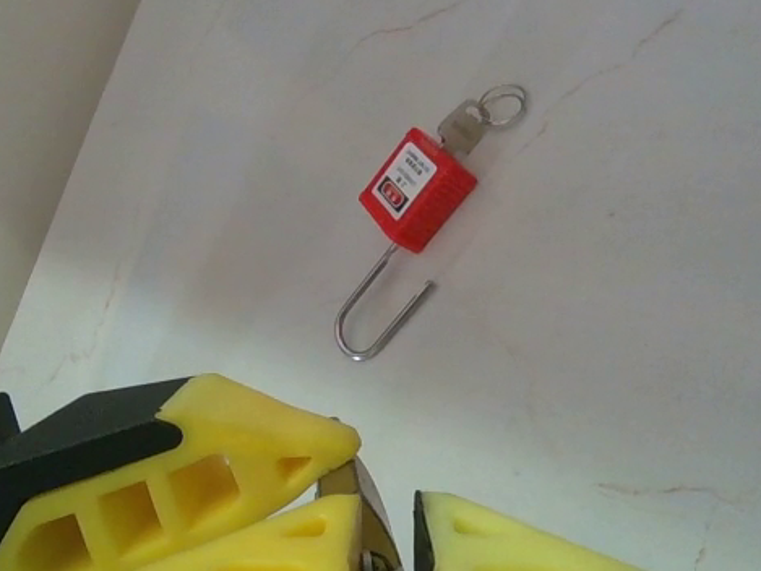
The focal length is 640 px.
> If this shot were displayed mirrored, like a selfie preview, is the flat silvery metal key @ 463,128 on the right or left of the open steel shackle @ 344,321?
left
> If I stand where the camera is, which way do I move my hand to go from the open steel shackle @ 344,321 to the flat silvery metal key @ 463,128, left or right?
right
